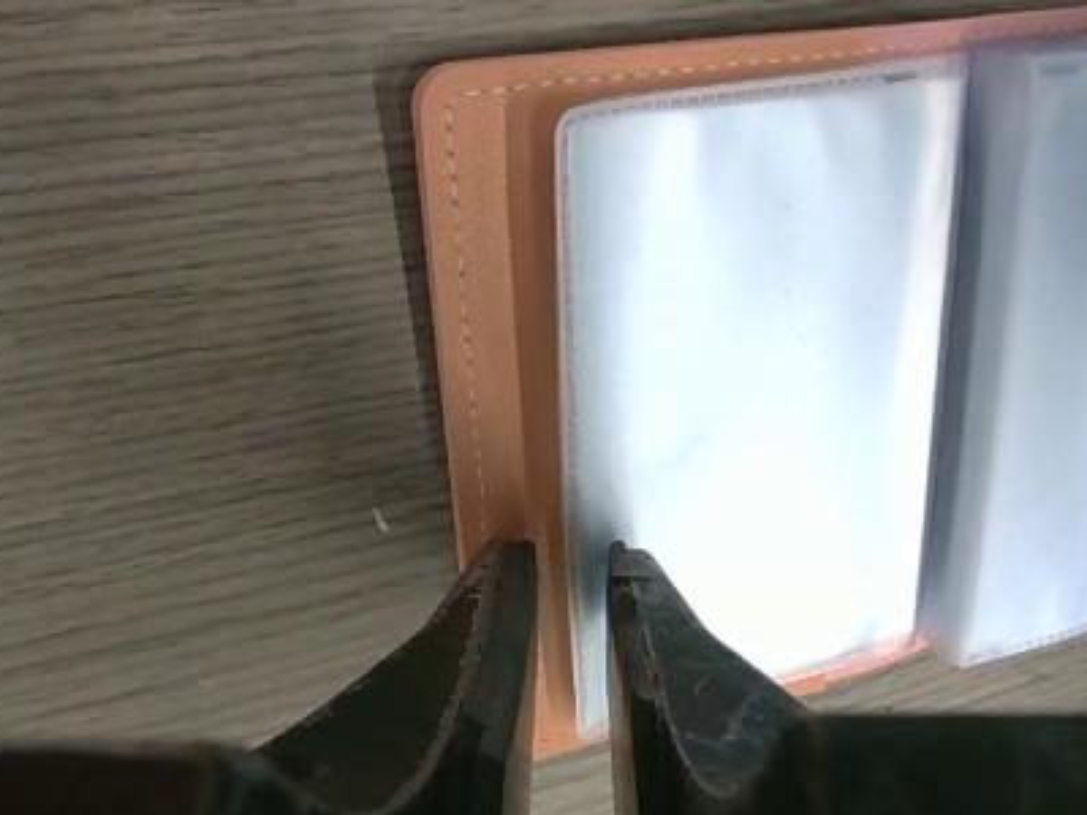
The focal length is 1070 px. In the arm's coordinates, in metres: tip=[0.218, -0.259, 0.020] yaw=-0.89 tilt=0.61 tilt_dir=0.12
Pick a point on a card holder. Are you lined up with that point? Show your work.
Card holder: at (756, 232)
Spot straight below the gripper: (564, 565)
Gap right in the image: about 0.027 m
Gap up in the image: about 0.045 m
Image right, in the arm's axes = (cos(yaw), sin(yaw)) = (cos(-0.89), sin(-0.89)) = (0.629, -0.777)
Image up, in the arm's axes = (-sin(yaw), cos(yaw)) = (0.777, 0.629)
Move = gap right * image right + gap up * image up = 0.027 * (0.629, -0.777) + 0.045 * (0.777, 0.629) = (0.052, 0.007) m
Goal = tip + move = (0.218, -0.259) + (0.052, 0.007) = (0.270, -0.252) m
Distance to move = sqrt(0.052^2 + 0.007^2) = 0.052 m
Lined up (within 0.02 m)? 0.052 >= 0.02, so no
